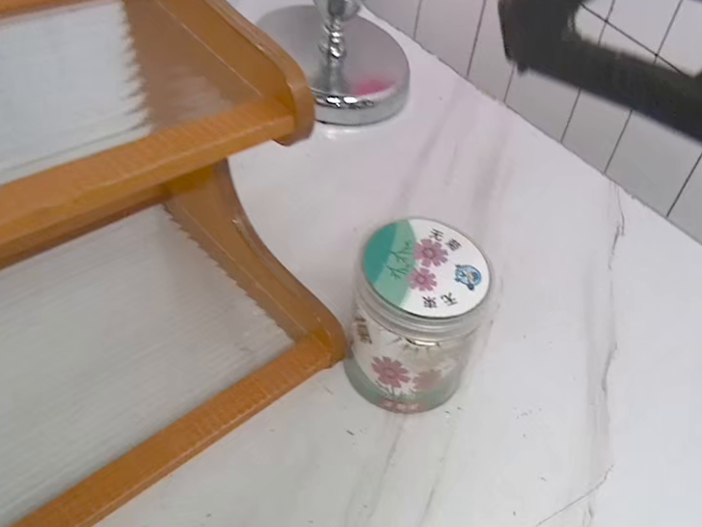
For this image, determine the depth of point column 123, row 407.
Approx. 39 centimetres.

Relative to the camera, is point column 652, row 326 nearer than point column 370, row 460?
No.

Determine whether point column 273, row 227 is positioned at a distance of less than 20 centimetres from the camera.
No.

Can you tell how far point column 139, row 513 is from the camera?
Approx. 35 centimetres.

